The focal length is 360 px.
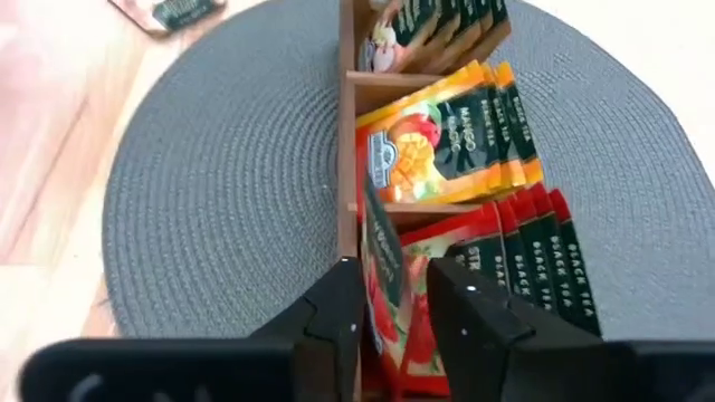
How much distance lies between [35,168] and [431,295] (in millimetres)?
238

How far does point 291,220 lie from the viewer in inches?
7.81

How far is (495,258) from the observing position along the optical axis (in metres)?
0.131

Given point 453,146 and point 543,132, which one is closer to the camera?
point 453,146

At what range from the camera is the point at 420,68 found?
195 mm

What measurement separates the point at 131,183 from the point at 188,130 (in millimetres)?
45

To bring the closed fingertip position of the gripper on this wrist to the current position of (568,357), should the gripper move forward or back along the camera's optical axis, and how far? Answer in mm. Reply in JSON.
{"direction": "back", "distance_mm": 63}

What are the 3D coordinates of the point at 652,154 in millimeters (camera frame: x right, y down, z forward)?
(195, -34, 240)

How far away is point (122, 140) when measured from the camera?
0.710ft

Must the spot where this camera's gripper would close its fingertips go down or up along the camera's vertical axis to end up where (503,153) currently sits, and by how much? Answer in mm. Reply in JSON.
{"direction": "up", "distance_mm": 40}

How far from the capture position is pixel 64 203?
199 millimetres

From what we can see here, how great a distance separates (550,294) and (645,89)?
23.4cm

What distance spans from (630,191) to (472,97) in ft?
0.453

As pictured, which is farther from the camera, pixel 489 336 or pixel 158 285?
pixel 158 285

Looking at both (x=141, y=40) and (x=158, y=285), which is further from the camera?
(x=141, y=40)

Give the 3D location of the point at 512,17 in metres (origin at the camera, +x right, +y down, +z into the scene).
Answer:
(0.123, -0.151, 0.291)

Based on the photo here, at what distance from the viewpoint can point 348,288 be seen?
8.1 centimetres

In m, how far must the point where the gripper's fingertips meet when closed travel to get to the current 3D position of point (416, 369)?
0.038

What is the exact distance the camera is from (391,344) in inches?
4.76

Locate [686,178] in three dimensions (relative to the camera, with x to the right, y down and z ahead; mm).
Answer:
(212, -17, 234)

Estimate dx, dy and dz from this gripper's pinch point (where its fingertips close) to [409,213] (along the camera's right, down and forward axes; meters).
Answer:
(0.010, -0.015, 0.039)

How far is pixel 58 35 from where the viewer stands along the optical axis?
25.4 cm

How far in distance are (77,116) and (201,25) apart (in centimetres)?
10.5

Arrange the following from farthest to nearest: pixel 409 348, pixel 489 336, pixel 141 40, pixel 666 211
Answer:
pixel 141 40 > pixel 666 211 > pixel 409 348 > pixel 489 336

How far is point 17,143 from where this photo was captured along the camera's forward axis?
214 millimetres

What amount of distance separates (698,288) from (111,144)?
0.349 meters

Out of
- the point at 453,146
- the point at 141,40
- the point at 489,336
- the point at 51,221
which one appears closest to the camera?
the point at 489,336
